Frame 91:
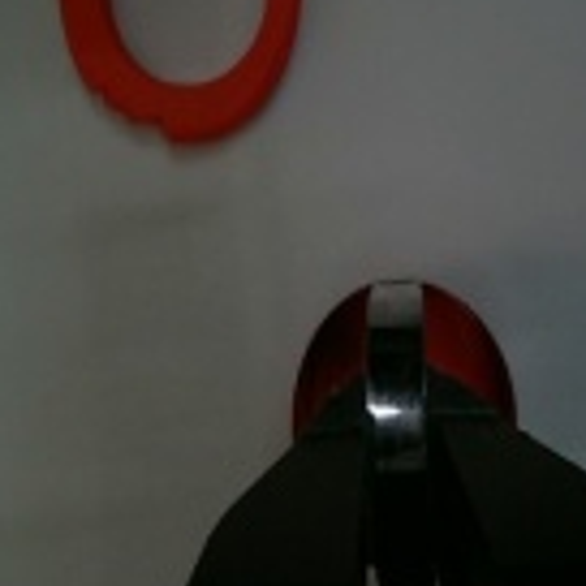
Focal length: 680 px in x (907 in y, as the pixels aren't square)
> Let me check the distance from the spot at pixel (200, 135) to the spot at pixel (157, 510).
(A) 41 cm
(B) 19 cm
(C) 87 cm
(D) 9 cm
(D)
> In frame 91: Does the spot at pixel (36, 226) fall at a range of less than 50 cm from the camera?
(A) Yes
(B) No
(A)
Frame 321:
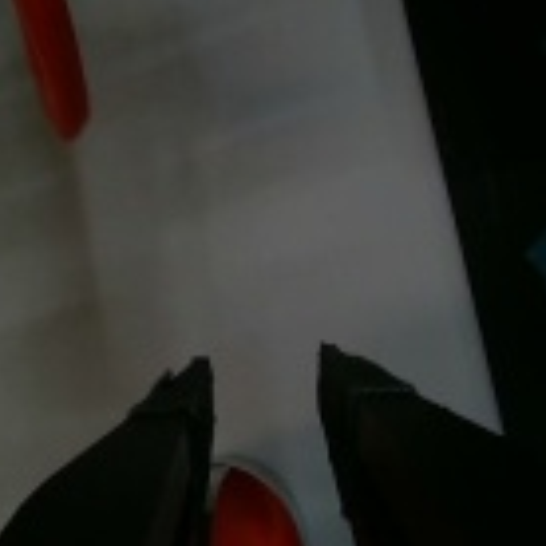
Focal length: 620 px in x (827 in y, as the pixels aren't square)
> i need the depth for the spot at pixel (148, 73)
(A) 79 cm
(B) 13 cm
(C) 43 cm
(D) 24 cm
(D)
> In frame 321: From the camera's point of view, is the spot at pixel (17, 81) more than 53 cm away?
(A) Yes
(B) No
(B)
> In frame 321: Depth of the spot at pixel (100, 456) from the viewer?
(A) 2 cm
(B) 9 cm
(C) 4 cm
(B)
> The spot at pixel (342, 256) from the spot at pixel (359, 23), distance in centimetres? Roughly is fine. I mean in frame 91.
5 cm
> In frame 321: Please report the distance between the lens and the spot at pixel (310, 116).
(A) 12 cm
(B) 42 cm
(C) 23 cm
(C)
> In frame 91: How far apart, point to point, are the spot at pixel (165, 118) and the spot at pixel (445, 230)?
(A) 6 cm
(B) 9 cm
(B)
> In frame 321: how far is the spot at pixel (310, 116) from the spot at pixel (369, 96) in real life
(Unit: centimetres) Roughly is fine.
2 cm
